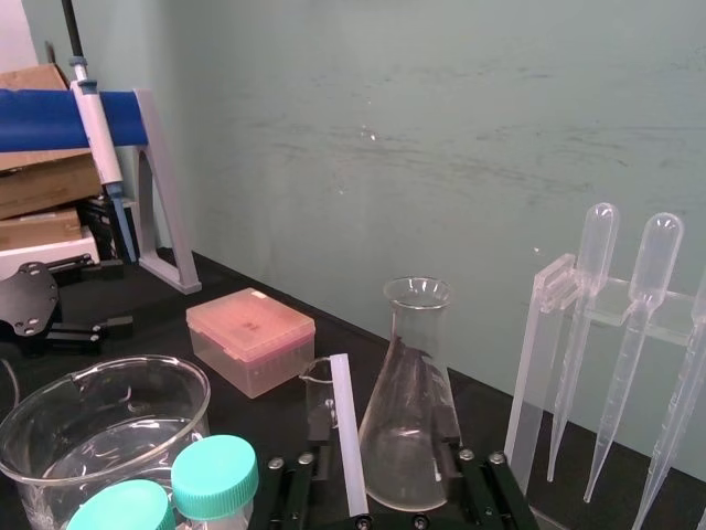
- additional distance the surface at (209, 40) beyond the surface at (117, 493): 88cm.
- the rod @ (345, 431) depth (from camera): 15cm.
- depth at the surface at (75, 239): 154cm.
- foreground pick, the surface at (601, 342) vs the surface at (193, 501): The surface at (193, 501).
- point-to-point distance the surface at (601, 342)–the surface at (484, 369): 21cm.
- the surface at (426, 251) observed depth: 77cm.
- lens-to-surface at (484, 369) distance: 75cm.
